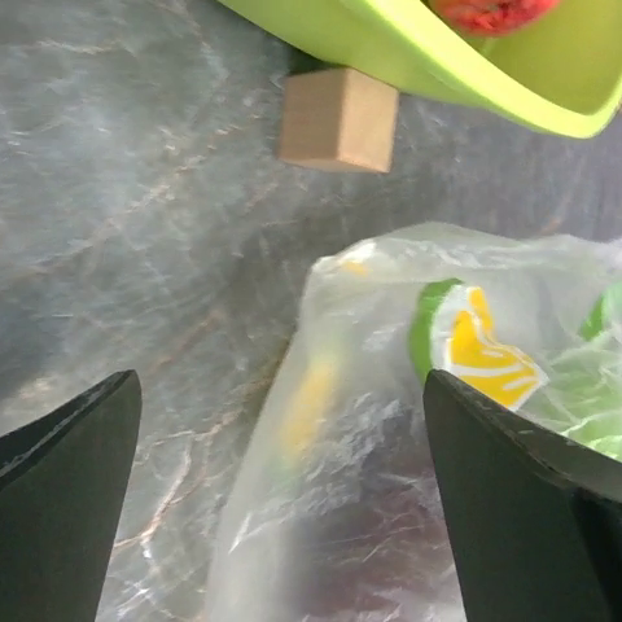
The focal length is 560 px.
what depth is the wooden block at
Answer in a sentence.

The camera is 7.3 inches from the wooden block.

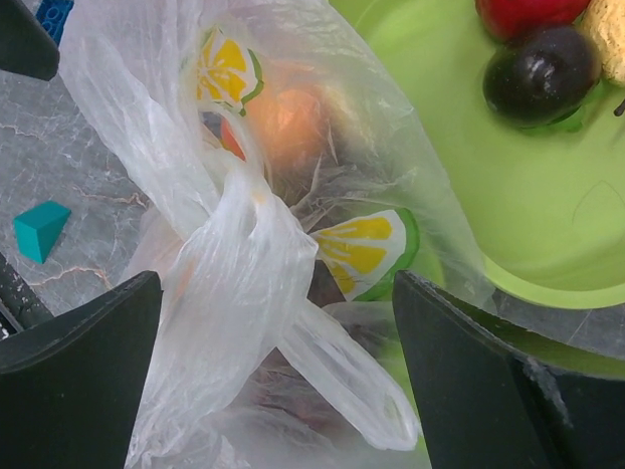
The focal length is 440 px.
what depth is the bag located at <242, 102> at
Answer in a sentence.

The camera is 7.5 inches from the bag located at <242, 102>.

